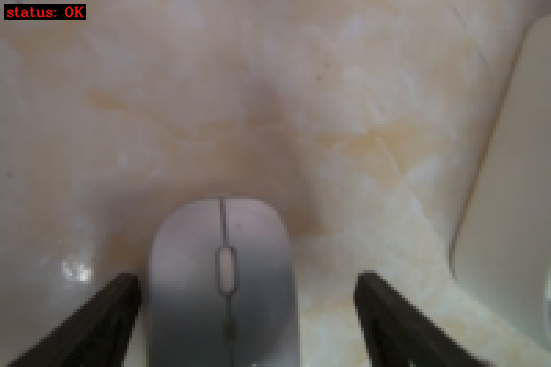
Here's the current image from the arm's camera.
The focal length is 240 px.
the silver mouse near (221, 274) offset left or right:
0.3 in to the left
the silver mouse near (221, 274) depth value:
3.4 in
